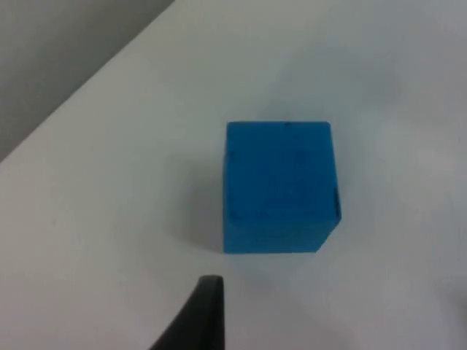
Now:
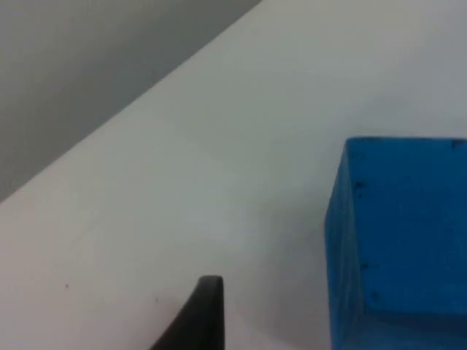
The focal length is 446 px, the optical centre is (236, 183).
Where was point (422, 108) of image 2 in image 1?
[292, 89]
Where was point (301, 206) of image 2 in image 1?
[207, 162]
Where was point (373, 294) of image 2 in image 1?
[233, 213]
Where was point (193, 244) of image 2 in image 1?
[133, 190]
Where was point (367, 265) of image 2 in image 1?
[232, 198]
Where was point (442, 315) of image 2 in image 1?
[268, 222]
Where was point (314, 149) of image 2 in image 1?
[217, 120]
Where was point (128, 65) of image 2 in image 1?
[73, 50]
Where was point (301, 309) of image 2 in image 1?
[206, 228]
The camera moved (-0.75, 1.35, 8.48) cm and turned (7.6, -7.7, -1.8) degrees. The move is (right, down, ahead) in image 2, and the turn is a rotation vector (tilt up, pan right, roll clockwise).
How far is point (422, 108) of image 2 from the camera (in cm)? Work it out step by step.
In image 1: (292, 89)
Lens distortion: small
With the camera's turn undone = (292, 89) rotated by (-7.6, 7.7, 1.8) degrees = (355, 151)
Parallax in x = 355 - 422 = -67 px
Pixels from centre = 355 - 236 = 119 px
Depth = (focal length * move right - pixels from centre * move ahead) / parallax = (446 * (-0.75) - 119 * 8.48) / (-67) = (-334.5 - 1009.12) / (-67) = -1343.62 / (-67) = 20.1 cm
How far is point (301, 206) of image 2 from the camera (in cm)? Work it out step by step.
In image 1: (207, 162)
Lens distortion: small
With the camera's turn undone = (207, 162) rotated by (-7.6, 7.7, 1.8) degrees = (267, 221)
Parallax in x = 267 - 301 = -34 px
Pixels from centre = 267 - 236 = 31 px
Depth = (focal length * move right - pixels from centre * move ahead) / parallax = (446 * (-0.75) - 31 * 8.48) / (-34) = (-334.5 - 262.88) / (-34) = -597.38 / (-34) = 17.6 cm
